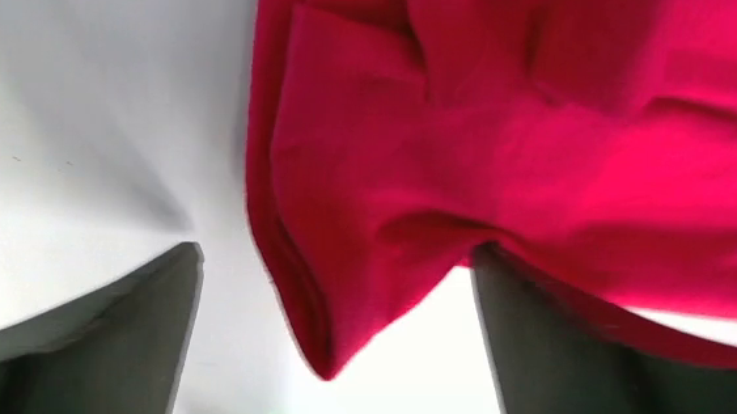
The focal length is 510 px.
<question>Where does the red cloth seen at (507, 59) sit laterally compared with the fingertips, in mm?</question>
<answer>right 34</answer>
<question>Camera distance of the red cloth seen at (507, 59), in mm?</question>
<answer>97</answer>
